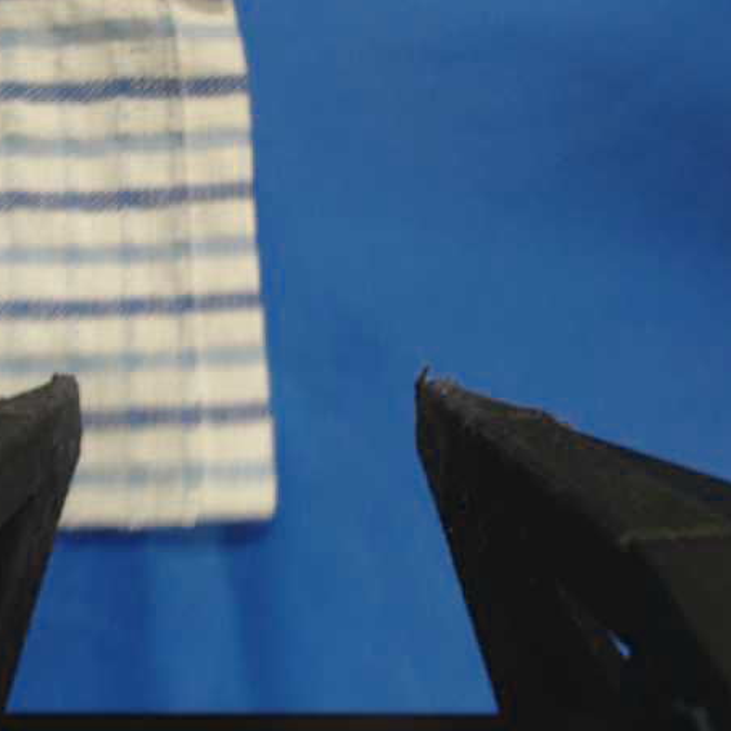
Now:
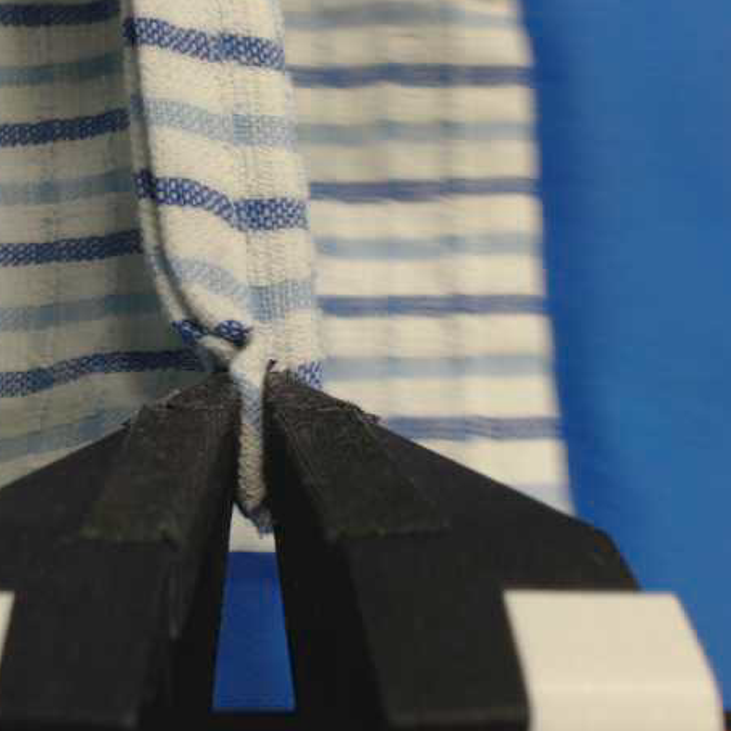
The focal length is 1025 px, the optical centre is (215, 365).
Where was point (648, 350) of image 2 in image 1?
[354, 333]
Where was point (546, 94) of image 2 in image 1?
[267, 96]
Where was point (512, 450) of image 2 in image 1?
[231, 435]
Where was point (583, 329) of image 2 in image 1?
[298, 318]
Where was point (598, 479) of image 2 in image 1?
[309, 450]
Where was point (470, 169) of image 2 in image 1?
[196, 177]
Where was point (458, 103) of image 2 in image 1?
[183, 114]
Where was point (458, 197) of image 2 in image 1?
[186, 202]
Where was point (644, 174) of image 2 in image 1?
[355, 169]
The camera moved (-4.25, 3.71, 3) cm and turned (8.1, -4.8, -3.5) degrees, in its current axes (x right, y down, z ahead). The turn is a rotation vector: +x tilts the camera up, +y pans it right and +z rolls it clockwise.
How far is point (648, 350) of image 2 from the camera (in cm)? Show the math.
Same point in image 1: (354, 333)
Lens distortion: small
With the camera's turn undone = (354, 333) rotated by (-8.1, 4.8, 3.5) degrees = (441, 490)
Parallax in x = 441 - 648 = -207 px
Pixels from centre = 441 - 215 = 226 px
Depth = (focal length * move right - pixels from centre * move ahead) / parallax = (1025 * (-4.25) - 226 * 3) / (-207) = (-4356.25 - 678) / (-207) = -5034.25 / (-207) = 24.3 cm
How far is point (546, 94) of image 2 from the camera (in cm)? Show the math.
Same point in image 1: (267, 96)
Lens distortion: small
With the camera's turn undone = (267, 96) rotated by (-8.1, 4.8, 3.5) degrees = (363, 251)
Parallax in x = 363 - 546 = -183 px
Pixels from centre = 363 - 215 = 148 px
Depth = (focal length * move right - pixels from centre * move ahead) / parallax = (1025 * (-4.25) - 148 * 3) / (-183) = (-4356.25 - 444) / (-183) = -4800.25 / (-183) = 26.2 cm
